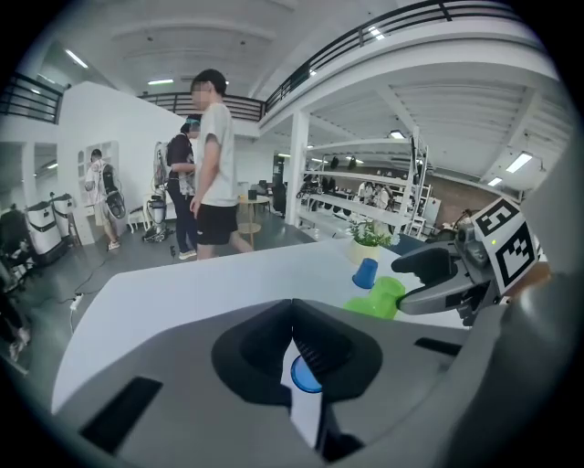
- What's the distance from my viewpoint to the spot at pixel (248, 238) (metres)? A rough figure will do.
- around 2.4 m
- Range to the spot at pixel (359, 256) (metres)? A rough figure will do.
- around 0.5 m
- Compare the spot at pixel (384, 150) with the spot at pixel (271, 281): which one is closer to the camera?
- the spot at pixel (271, 281)
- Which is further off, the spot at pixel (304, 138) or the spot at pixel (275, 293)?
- the spot at pixel (304, 138)
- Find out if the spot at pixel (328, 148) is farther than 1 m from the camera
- yes
